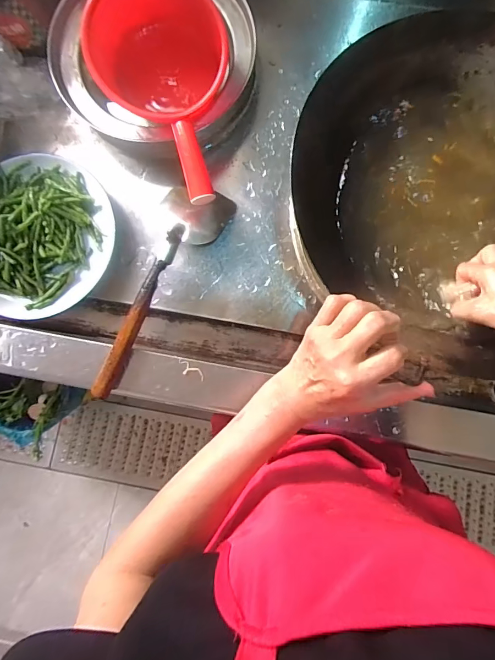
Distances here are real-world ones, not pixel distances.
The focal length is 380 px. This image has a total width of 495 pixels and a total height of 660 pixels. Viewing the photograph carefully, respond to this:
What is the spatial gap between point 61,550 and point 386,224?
4.899 feet

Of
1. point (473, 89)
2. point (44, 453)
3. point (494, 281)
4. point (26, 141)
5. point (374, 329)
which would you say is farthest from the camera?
point (44, 453)

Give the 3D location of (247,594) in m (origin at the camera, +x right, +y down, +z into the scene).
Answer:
(0.002, 0.153, 0.253)

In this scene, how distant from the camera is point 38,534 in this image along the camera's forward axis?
1.44 meters

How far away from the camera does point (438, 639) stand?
0.682 ft

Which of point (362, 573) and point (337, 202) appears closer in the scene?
point (362, 573)

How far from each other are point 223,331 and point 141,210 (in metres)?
0.23

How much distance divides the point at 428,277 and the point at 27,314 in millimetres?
571

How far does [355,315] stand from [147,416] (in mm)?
1170

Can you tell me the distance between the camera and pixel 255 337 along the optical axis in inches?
24.04

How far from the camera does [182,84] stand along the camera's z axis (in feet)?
1.93

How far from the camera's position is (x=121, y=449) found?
1.39 metres

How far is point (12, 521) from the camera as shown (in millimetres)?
1448

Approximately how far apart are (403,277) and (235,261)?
0.26 metres

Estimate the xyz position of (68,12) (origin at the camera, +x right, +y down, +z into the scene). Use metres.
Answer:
(-0.267, -0.478, 0.535)

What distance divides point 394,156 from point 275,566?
0.47 m

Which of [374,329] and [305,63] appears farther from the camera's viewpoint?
[305,63]

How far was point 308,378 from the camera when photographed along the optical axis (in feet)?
1.20

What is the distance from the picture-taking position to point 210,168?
1.957ft

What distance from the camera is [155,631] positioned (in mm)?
269

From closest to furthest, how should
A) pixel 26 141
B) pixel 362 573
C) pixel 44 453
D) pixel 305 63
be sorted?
1. pixel 362 573
2. pixel 305 63
3. pixel 26 141
4. pixel 44 453

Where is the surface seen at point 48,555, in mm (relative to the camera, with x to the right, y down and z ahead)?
(-640, 715, 1430)

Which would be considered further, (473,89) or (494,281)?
(473,89)
